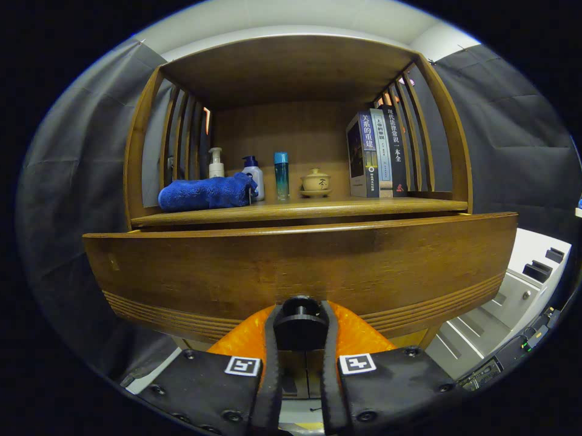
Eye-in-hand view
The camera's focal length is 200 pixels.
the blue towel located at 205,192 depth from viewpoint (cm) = 32.9
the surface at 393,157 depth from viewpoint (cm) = 41.8
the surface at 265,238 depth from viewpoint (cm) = 15.4
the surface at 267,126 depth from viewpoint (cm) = 60.4
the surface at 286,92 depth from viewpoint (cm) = 51.3
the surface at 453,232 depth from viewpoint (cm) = 15.1
